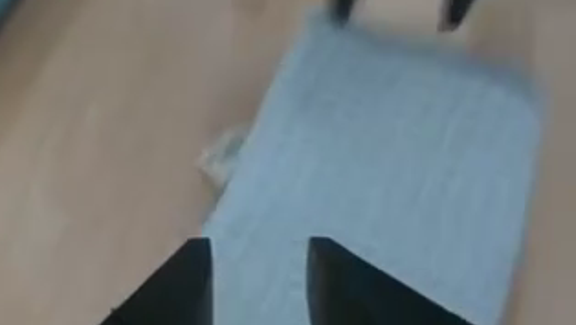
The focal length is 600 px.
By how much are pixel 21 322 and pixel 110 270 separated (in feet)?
0.115

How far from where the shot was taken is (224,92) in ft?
0.829

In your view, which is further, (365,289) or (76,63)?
(76,63)

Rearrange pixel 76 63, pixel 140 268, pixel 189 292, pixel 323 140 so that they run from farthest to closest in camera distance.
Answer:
pixel 76 63 > pixel 323 140 > pixel 140 268 > pixel 189 292

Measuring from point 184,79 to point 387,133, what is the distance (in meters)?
0.090

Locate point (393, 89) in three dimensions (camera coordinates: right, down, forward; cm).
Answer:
(4.2, -3.0, 24.9)

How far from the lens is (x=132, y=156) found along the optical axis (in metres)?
0.234

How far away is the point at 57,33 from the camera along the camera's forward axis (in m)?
0.278

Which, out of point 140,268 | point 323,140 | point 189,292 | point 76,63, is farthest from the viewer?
point 76,63

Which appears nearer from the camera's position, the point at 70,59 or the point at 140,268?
the point at 140,268

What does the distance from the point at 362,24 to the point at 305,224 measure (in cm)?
10.7

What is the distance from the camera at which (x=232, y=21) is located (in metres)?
0.279

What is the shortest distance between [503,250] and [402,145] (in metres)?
0.051

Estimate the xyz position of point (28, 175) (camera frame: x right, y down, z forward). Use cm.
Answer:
(-10.6, 0.5, 23.0)

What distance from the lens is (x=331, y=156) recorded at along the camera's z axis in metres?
0.229

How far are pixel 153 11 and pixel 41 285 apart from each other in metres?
0.146

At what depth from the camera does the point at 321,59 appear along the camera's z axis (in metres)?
0.259

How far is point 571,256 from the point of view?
0.678 feet

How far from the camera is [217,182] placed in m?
0.226

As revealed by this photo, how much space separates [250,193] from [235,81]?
60 mm

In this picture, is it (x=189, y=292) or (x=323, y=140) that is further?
(x=323, y=140)

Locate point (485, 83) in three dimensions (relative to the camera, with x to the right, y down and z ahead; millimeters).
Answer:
(78, -32, 251)

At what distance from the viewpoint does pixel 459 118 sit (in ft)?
0.789
